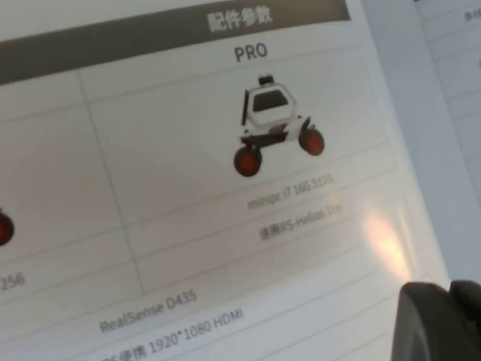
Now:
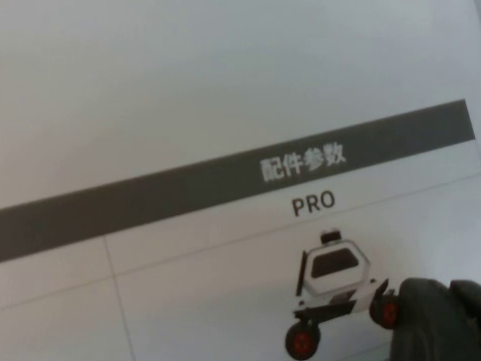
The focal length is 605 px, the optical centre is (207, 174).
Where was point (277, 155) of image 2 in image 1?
[220, 11]
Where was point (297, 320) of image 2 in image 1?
[243, 144]
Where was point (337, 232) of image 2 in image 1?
[271, 77]
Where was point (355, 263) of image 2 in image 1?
[286, 102]
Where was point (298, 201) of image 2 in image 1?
[239, 49]
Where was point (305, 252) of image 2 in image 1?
[247, 91]
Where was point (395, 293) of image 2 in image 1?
[315, 127]
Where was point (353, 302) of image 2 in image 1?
[286, 132]
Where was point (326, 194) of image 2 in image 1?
[260, 46]
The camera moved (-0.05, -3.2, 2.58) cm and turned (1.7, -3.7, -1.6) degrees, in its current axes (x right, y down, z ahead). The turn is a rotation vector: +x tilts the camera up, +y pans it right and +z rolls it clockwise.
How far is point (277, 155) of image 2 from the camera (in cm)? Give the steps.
Same point in image 1: (220, 11)
Lens distortion: small
With the camera's turn undone = (220, 11) rotated by (-1.7, 3.7, 1.6) degrees = (263, 31)
Shift in y = 31 - 155 = -124 px
Pixels from centre = 31 - 174 = -143 px
Depth = (focal length · move down - pixels from centre · move ahead) / shift = (605 · (-3.2) - (-143) · 2.58) / (-124) = (-1936 - (-368.94)) / (-124) = -1567.06 / (-124) = 12.6 cm
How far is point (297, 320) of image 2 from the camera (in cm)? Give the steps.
Same point in image 1: (243, 144)
Lens distortion: small
With the camera's turn undone = (243, 144) rotated by (-1.7, 3.7, 1.6) degrees = (283, 163)
Shift in y = 163 - 320 = -157 px
Pixels from centre = 163 - 174 = -11 px
Depth = (focal length · move down - pixels from centre · move ahead) / shift = (605 · (-3.2) - (-11) · 2.58) / (-157) = (-1936 - (-28.38)) / (-157) = -1907.62 / (-157) = 12.2 cm
